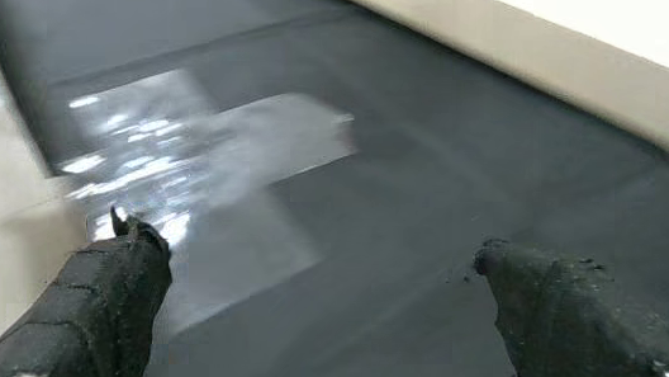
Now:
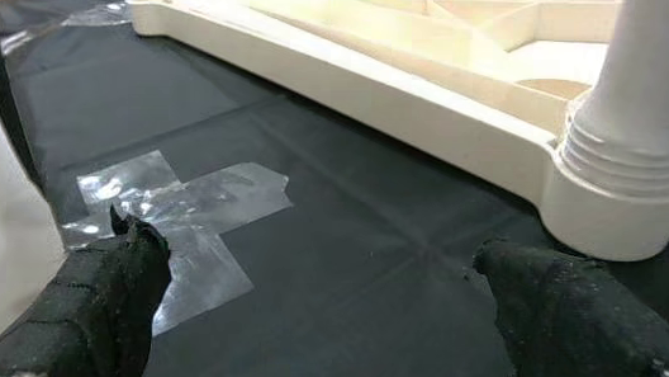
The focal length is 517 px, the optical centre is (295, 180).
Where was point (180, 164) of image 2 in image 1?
[205, 91]
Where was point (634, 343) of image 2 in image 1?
on the gripper
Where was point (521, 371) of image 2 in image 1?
on the gripper
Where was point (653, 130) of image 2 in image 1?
out of view
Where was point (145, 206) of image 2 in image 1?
[159, 144]
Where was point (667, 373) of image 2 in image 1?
on the gripper
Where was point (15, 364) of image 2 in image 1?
on the gripper
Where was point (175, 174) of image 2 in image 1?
[198, 104]
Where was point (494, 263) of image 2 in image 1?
on the gripper
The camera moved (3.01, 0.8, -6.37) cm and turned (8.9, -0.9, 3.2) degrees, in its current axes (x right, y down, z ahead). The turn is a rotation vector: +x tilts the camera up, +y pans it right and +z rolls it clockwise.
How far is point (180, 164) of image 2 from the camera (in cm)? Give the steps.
Match in image 1: (205, 91)
Lens distortion: small
With the camera's turn undone = (205, 91) rotated by (-8.9, 0.9, -3.2) degrees = (212, 177)
Parallax in x = 212 - 180 = 32 px
Pixels from centre = 212 - 295 = -83 px
Depth = (focal length * move right - pixels from centre * move ahead) / parallax = (517 * 3.01 - (-83) * (-6.37)) / 32 = (1556.17 - 528.71) / 32 = 1027.46 / 32 = 32.1 cm
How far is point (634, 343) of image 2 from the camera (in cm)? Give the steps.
Match in image 1: it moves with the camera, so can't triangulate
Depth: about 6.3 cm
